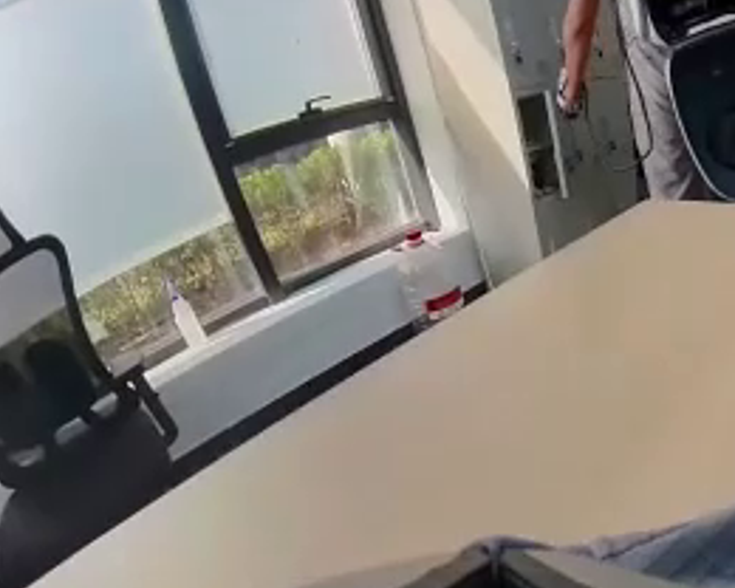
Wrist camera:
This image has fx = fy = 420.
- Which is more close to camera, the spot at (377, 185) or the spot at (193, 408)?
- The spot at (193, 408).
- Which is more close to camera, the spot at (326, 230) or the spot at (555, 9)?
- The spot at (555, 9).
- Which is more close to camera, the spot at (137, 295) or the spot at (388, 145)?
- The spot at (137, 295).
